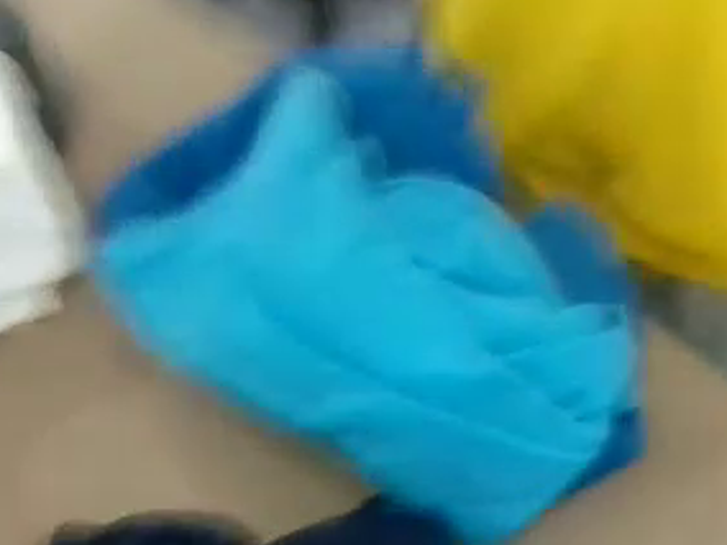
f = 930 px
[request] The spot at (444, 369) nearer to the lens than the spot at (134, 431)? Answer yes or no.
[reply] yes
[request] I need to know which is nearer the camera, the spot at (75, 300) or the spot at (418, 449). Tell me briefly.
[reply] The spot at (418, 449), I think.
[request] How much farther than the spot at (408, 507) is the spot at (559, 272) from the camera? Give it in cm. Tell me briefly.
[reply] Roughly 9.8 centimetres.
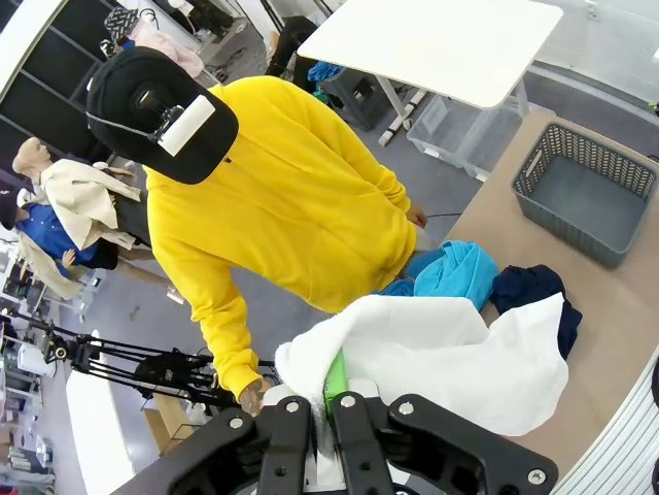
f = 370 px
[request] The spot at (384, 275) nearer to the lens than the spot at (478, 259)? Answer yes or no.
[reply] no
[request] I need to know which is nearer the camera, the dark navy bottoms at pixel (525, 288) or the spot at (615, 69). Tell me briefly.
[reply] The dark navy bottoms at pixel (525, 288), I think.
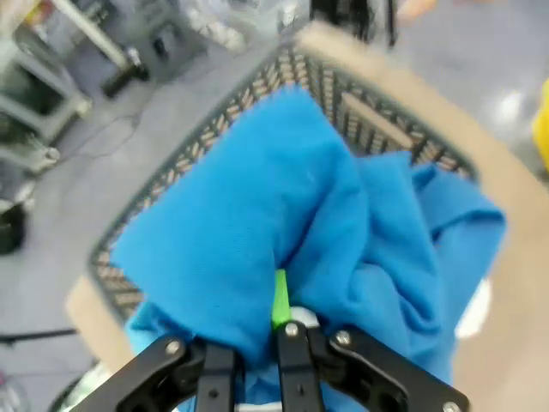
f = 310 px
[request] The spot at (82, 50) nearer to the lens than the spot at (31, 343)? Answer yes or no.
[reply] no
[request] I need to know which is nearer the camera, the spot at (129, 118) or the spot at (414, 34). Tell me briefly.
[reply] The spot at (414, 34), I think.
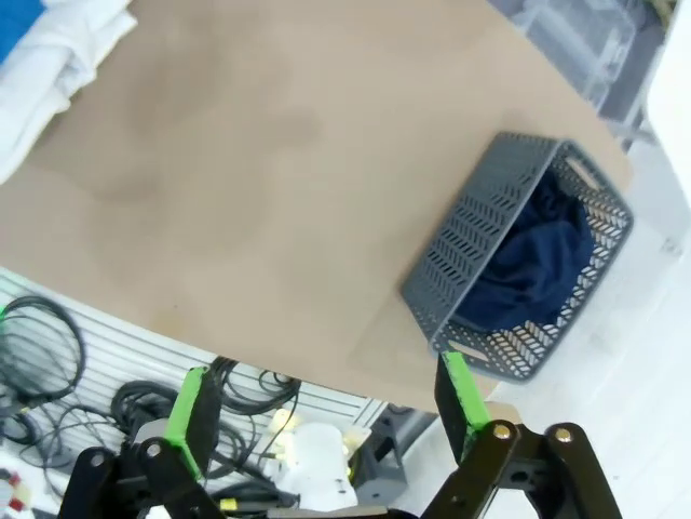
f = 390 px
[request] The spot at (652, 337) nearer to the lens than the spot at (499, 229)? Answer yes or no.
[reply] no
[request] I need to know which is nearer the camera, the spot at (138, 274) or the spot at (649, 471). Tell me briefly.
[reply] The spot at (138, 274), I think.
